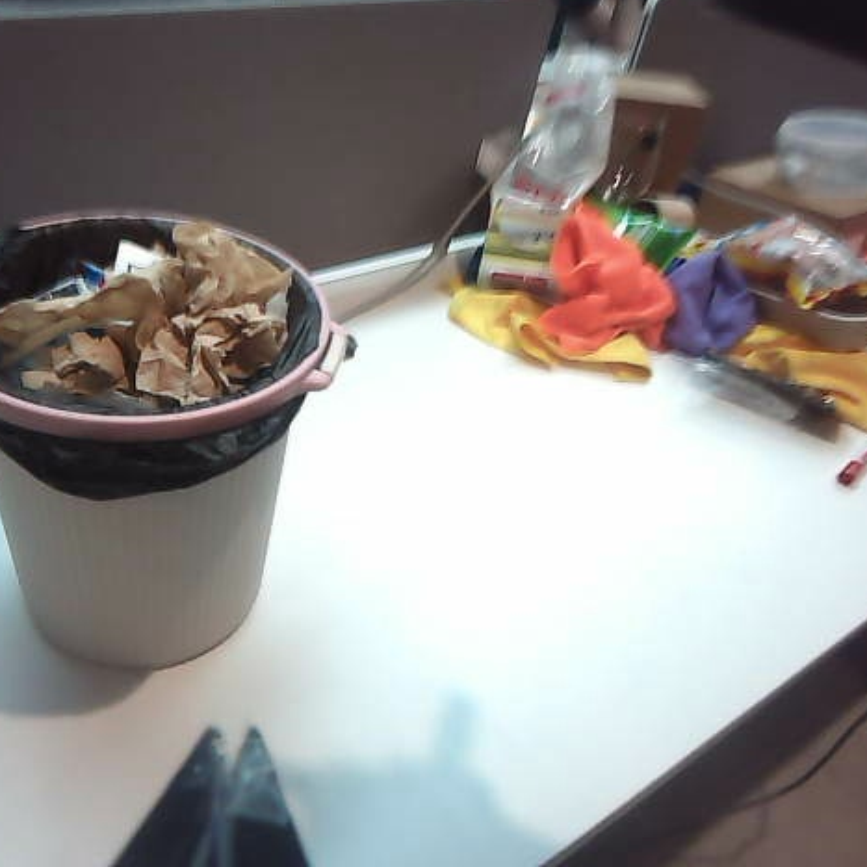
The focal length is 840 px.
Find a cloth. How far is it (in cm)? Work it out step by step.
Pixel: (715, 301)
Edge pixels: (711, 253), (711, 349)
Size in the image = 349 - 253 = 96 px
Actual size ≈ 12.2 cm
Depth = focal length · actual size / size in the image = 840 · 12.2 / 96 = 106.8 cm
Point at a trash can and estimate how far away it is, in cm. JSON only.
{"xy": [138, 515], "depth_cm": 50.8}
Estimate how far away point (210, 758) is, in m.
0.578
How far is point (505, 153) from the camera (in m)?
1.115
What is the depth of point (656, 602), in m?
0.728
